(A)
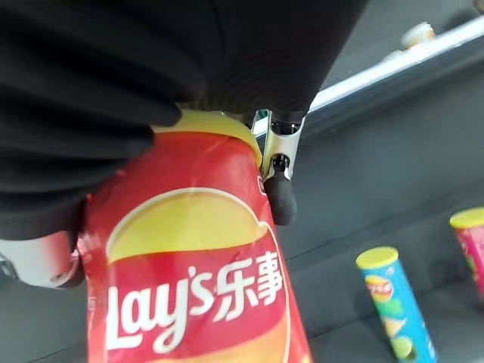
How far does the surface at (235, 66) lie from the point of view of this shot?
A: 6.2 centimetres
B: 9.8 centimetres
A: 6.2 centimetres
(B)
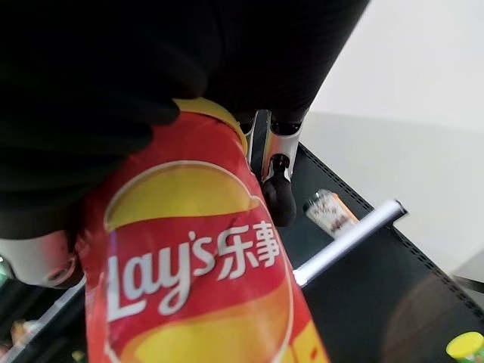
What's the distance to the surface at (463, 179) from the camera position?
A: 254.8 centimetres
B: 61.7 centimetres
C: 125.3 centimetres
B: 61.7 centimetres
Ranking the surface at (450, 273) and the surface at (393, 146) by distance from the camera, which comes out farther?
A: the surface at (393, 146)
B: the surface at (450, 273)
A: the surface at (393, 146)
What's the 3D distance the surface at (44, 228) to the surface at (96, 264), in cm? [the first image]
1.7 centimetres.
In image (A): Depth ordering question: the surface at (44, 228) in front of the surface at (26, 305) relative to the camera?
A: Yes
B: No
A: Yes
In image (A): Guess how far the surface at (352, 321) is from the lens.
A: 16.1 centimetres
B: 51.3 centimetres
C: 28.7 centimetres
B: 51.3 centimetres
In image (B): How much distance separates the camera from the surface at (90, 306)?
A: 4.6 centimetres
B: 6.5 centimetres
B: 6.5 centimetres
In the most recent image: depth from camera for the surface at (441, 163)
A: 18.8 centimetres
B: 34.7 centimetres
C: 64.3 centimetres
C: 64.3 centimetres
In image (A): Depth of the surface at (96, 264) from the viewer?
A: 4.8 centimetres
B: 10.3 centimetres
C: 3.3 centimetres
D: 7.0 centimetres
D: 7.0 centimetres
